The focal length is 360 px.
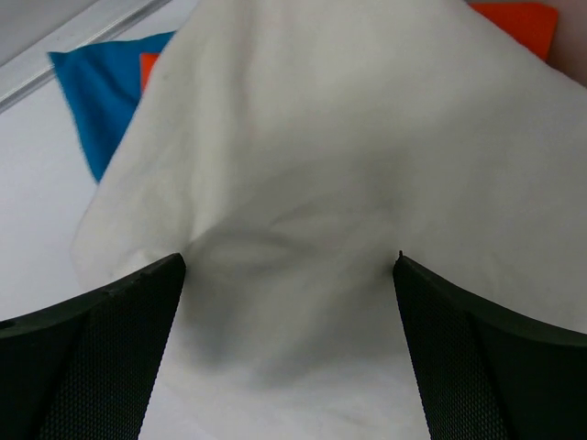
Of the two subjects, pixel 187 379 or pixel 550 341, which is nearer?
pixel 550 341

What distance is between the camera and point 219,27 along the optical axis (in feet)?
0.492

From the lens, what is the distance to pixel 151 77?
151 millimetres

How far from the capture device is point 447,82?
0.476 feet

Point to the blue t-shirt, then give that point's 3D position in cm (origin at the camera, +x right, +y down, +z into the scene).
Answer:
[101,101], at (-10.8, -6.3, 19.3)

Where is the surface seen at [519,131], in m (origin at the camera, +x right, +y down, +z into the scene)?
(0.090, -0.035, 0.147)

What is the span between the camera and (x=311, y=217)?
0.492ft

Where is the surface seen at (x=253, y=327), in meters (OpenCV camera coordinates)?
(-0.021, 0.047, 0.154)

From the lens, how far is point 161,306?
4.99 inches

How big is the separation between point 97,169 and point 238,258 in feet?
0.333

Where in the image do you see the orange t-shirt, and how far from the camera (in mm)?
(523, 20), 150 mm

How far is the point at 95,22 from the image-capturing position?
23.9 cm

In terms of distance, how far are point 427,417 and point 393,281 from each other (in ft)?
0.179

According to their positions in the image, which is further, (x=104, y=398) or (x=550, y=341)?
(x=104, y=398)

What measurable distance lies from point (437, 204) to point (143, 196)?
0.124 meters

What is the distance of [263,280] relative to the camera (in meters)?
0.152

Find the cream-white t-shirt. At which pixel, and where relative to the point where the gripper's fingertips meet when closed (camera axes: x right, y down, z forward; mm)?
(348, 183), offset (26, -33, 1)

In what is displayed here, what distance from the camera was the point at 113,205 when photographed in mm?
155

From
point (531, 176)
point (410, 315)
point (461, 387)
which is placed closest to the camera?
point (461, 387)

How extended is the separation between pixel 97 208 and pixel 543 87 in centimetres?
19.4
